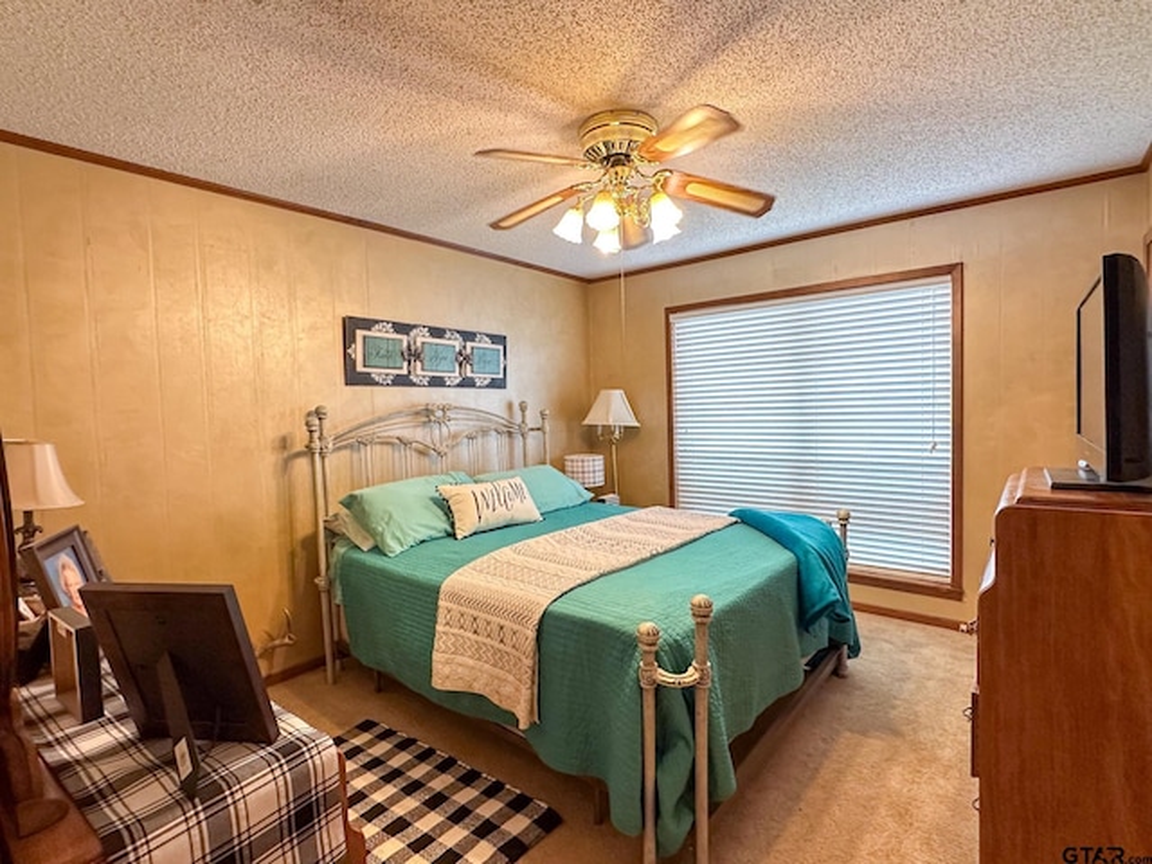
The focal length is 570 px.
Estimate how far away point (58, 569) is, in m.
1.433
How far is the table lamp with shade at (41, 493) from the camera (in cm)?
188.1
